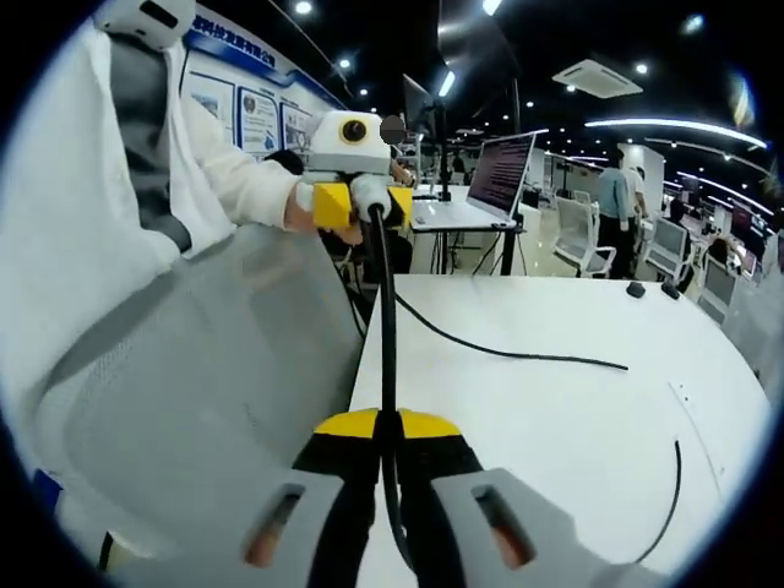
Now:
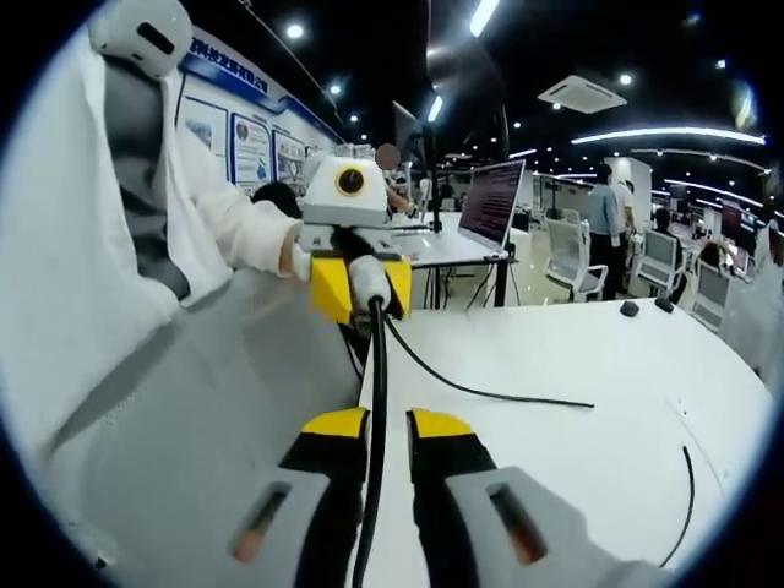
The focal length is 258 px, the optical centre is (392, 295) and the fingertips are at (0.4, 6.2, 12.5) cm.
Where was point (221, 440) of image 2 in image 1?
[218, 395]
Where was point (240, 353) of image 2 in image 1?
[241, 305]
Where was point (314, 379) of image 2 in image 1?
[317, 336]
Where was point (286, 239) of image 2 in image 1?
[291, 192]
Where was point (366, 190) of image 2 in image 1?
[369, 139]
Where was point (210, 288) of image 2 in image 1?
[212, 241]
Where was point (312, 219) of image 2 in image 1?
[317, 167]
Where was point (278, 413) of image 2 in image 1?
[279, 370]
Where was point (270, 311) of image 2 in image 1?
[274, 267]
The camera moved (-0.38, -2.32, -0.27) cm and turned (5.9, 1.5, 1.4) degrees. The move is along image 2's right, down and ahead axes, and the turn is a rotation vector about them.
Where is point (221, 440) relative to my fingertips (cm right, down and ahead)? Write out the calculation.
Same point in image 1: (218, 395)
Lens distortion: too large to triangulate
Depth ≈ 16.6 cm
Right of the camera ≈ -15.4 cm
Down from the camera ≈ 13.0 cm
Offset = (right, down, depth) - fingertips = (-15.4, 13.0, 16.6) - (0.4, 6.2, 12.5) = (-15.8, 6.8, 4.1) cm
Between the fingers? no
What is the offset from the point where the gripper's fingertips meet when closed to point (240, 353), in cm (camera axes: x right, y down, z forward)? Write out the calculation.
Same point in image 1: (241, 305)
Lens distortion: too large to triangulate
Depth ≈ 23.8 cm
Right of the camera ≈ -16.3 cm
Down from the camera ≈ 6.2 cm
Offset = (right, down, depth) - fingertips = (-16.3, 6.2, 23.8) - (0.4, 6.2, 12.5) = (-16.7, 0.0, 11.3) cm
Between the fingers? no
